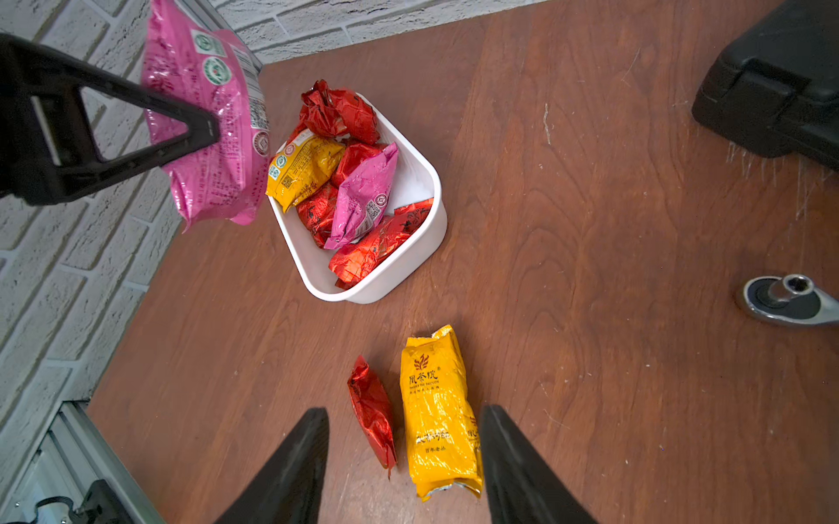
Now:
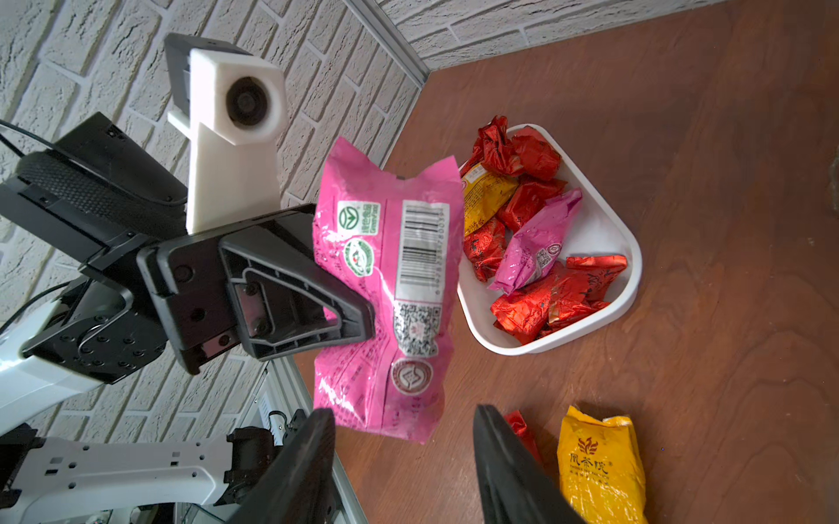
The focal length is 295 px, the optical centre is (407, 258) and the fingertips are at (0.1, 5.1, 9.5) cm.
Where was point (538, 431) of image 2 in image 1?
[384, 375]
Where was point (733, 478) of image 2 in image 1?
[522, 347]
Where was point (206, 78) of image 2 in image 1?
out of view
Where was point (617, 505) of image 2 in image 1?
[447, 403]
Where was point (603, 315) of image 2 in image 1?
[417, 235]
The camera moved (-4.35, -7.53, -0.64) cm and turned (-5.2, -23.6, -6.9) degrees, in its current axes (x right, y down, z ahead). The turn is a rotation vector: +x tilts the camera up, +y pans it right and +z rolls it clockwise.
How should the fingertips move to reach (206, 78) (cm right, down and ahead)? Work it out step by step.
Match in image 1: out of view, so can't triangulate
Estimated depth ≈ 12.2 cm
Right of the camera ≈ -8.3 cm
Down from the camera ≈ -7.0 cm
Offset = (right, down, depth) − fingertips = (-8.3, -7.0, 12.2) − (0.1, 5.1, 9.5) = (-8.4, -12.1, 2.7) cm
If I closed now, would that point be between the fingertips? no
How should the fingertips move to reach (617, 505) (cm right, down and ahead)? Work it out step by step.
Match in image 1: (447, 403)
Lens distortion: small
With the camera's turn undone = (447, 403) rotated by (5.2, 23.6, 6.9) degrees = (562, 400)
Disparity in y = 400 − 505 = -105 px
Pixels from centre = 400 − 258 = 142 px
Depth = (focal length × move down − pixels from centre × move ahead) ÷ disparity = (295 × (-7.53) − 142 × (-0.64)) ÷ (-105) = (-2221.35 − (-90.88)) ÷ (-105) = -2130.47 ÷ (-105) = 20.3 cm
Right of the camera ≈ 14.5 cm
Down from the camera ≈ 15.9 cm
Offset = (right, down, depth) − fingertips = (14.5, 15.9, 20.3) − (0.1, 5.1, 9.5) = (14.4, 10.8, 10.8) cm
If I closed now, would that point be between the fingertips? no
